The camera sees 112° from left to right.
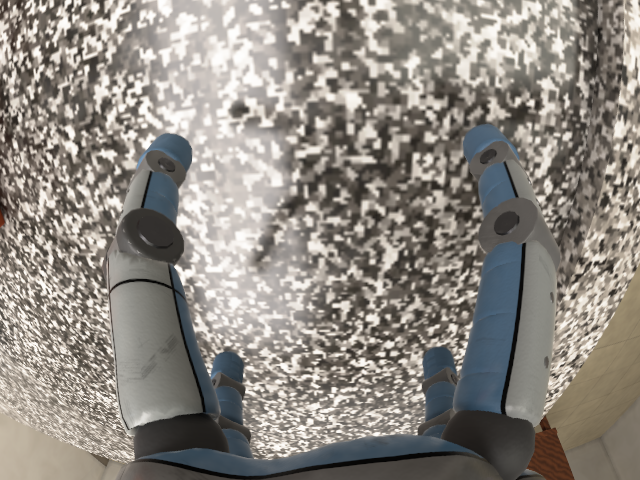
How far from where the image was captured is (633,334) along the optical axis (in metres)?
1.656

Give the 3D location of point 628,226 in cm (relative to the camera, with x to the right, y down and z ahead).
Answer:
(18.5, -0.8, 13.5)

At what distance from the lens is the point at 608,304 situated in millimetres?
166

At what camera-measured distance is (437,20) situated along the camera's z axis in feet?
0.366

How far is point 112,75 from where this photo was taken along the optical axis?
123 mm

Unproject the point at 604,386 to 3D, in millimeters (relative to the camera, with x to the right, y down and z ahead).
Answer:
(2641, 1360, 2013)

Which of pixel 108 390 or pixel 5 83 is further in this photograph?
pixel 108 390

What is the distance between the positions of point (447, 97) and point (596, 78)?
0.092 m

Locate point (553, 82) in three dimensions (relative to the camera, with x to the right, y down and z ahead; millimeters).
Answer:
(115, -77, 119)

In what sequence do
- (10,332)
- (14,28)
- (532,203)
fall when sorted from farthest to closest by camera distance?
1. (10,332)
2. (14,28)
3. (532,203)

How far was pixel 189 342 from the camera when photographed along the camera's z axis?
51mm

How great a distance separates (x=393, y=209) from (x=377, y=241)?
19 millimetres

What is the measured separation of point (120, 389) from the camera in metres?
0.042

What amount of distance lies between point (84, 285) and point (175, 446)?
0.694ft

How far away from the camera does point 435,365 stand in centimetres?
13.6

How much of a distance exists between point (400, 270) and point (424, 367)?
0.181ft

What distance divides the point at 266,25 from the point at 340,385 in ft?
0.765

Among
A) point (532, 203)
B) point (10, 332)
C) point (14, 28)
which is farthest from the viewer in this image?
point (10, 332)

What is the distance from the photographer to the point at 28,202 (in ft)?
0.514

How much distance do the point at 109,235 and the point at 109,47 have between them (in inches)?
4.21

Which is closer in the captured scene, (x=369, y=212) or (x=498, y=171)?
(x=498, y=171)

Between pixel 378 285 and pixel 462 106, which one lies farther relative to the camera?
pixel 378 285

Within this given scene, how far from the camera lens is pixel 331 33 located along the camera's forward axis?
117 mm
